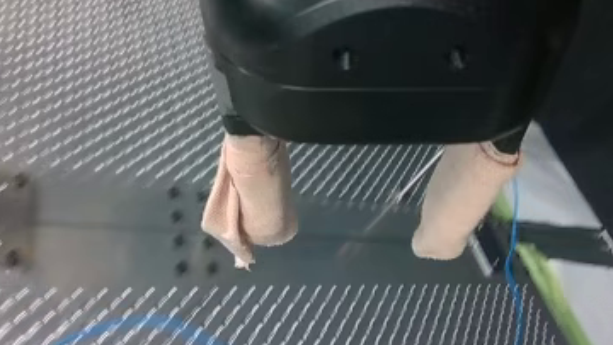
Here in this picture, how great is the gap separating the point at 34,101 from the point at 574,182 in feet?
3.28

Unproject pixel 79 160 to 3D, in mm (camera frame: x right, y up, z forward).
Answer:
(-227, 12, 532)

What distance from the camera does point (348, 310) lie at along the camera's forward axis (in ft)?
1.85

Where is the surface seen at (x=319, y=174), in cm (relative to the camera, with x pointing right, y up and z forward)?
(1.7, -0.2, 69.1)

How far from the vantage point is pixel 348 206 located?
26.66 inches

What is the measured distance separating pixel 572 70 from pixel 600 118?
0.13m

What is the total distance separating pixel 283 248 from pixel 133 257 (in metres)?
0.16

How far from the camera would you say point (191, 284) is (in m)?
0.50

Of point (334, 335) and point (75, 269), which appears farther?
point (334, 335)

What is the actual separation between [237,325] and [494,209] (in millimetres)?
519

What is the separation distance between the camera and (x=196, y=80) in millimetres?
698

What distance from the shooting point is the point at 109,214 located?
0.51 metres

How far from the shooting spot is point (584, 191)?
106.2cm

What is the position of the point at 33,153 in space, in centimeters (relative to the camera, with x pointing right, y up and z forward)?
(-26.2, 1.8, 51.3)

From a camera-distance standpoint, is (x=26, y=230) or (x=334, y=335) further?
(x=334, y=335)

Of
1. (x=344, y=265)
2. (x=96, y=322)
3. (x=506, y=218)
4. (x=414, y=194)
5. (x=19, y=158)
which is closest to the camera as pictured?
(x=96, y=322)

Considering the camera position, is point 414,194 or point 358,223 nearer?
point 358,223

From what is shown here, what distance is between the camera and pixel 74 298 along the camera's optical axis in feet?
1.45

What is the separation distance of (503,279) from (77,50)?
63.5 cm

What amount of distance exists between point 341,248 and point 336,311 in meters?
0.09

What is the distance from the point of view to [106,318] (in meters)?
0.44

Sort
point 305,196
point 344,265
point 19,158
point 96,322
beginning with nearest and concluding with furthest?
point 96,322, point 19,158, point 344,265, point 305,196

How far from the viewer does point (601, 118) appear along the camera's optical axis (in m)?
1.07
